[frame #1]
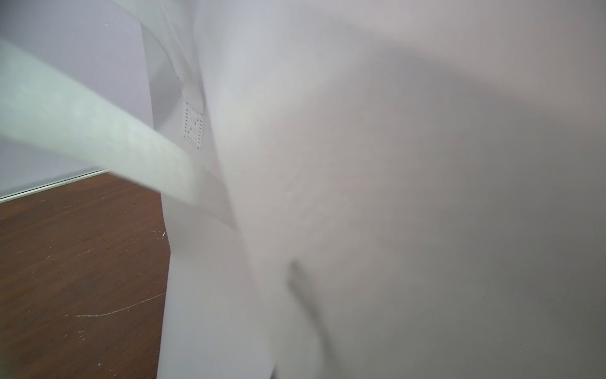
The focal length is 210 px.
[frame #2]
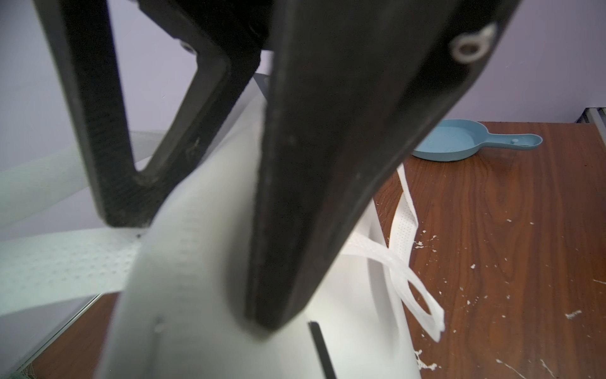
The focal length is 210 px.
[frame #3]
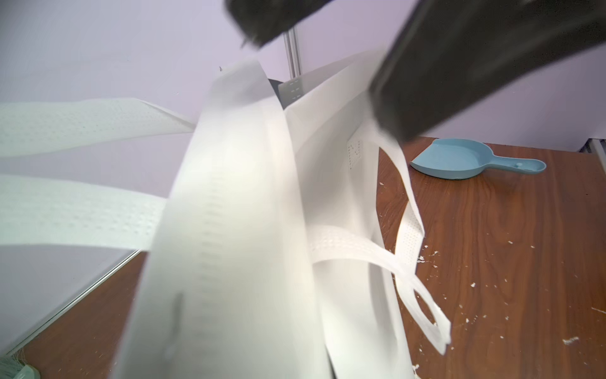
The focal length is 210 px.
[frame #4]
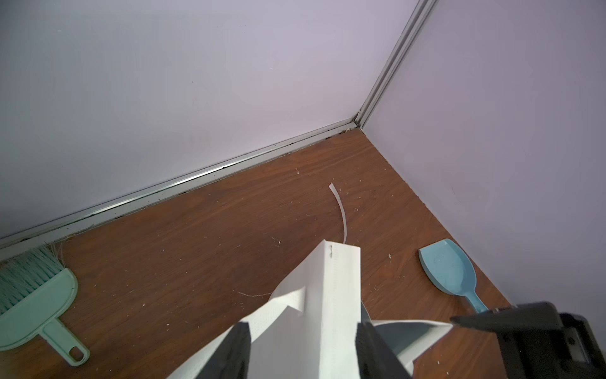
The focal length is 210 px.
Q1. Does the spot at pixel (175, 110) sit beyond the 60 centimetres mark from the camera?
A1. No

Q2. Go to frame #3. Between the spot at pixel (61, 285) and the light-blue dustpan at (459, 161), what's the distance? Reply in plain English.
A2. ~81 centimetres

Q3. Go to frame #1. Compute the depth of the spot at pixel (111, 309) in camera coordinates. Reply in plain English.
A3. Estimated at 24 centimetres.

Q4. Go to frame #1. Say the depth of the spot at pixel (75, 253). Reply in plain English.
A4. Looks like 28 centimetres.

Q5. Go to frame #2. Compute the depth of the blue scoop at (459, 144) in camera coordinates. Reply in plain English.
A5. Roughly 44 centimetres.

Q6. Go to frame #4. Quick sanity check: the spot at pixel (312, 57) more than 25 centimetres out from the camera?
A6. Yes

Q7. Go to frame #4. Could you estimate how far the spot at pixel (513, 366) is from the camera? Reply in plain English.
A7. The camera is 21 centimetres from the spot at pixel (513, 366).

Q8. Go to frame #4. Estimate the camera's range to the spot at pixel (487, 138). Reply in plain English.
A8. Somewhere near 50 centimetres.

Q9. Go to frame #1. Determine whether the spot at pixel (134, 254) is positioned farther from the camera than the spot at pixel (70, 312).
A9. Yes

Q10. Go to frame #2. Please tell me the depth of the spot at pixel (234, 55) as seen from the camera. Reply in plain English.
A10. That's 8 centimetres.

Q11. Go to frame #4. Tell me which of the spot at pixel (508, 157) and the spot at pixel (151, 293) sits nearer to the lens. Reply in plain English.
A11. I'd say the spot at pixel (151, 293).

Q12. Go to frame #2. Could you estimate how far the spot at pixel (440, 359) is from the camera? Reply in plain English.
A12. Looks like 22 centimetres.

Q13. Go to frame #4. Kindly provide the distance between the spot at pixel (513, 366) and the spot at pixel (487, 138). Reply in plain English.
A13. 47 centimetres or so.

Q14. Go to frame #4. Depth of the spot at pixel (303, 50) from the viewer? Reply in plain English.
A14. About 41 centimetres.

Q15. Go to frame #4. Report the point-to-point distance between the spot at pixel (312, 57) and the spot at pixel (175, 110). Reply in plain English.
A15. It comes to 28 centimetres.

